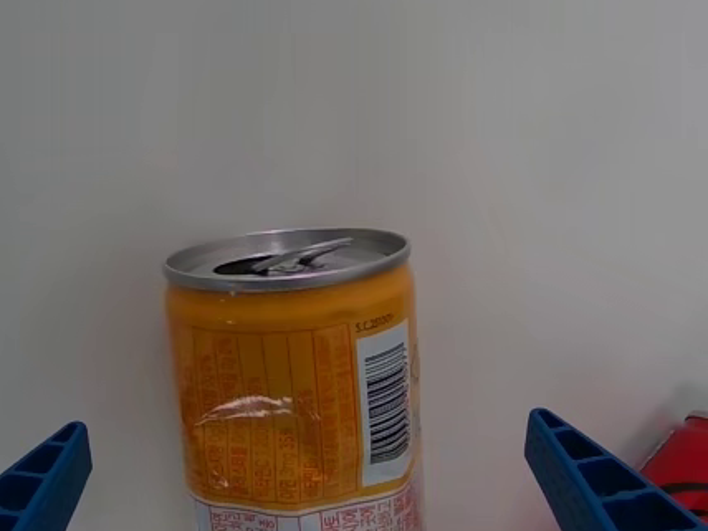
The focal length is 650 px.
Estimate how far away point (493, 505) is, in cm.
19.7
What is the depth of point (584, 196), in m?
0.19
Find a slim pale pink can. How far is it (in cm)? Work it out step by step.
Location: (310, 493)
Edges: (197, 510), (419, 498)
Span in pixels = sqrt((419 - 197)**2 + (510 - 498)**2) = 222 px
Physical span ~ 4.5 cm
Depth = focal length * physical span / span in pixels = 650 * 4.5 / 222 = 13.2 cm
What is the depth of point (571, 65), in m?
0.18
